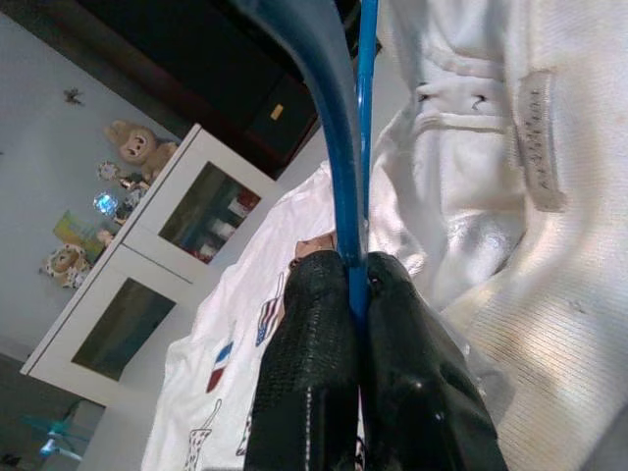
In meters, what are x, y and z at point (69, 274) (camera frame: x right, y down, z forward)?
(-0.786, 0.127, 1.255)

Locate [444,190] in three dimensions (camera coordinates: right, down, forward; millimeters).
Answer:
(61, -21, 190)

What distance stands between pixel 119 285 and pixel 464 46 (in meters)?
1.056

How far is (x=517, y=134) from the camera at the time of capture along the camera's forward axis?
0.157 m

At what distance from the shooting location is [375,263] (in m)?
0.085

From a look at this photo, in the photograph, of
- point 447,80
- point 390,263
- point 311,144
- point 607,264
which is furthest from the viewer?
point 311,144

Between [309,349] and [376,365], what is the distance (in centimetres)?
1.1

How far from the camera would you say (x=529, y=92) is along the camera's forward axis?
0.146 meters

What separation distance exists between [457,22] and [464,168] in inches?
2.50

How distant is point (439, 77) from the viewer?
7.45 inches

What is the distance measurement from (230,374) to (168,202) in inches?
31.48

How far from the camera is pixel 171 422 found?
0.418 meters

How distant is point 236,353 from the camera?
388 mm

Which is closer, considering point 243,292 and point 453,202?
point 453,202

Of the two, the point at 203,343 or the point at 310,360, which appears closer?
the point at 310,360

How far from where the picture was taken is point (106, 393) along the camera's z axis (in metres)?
1.020

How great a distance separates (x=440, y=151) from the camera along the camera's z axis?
0.192 m

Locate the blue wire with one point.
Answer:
[342,195]
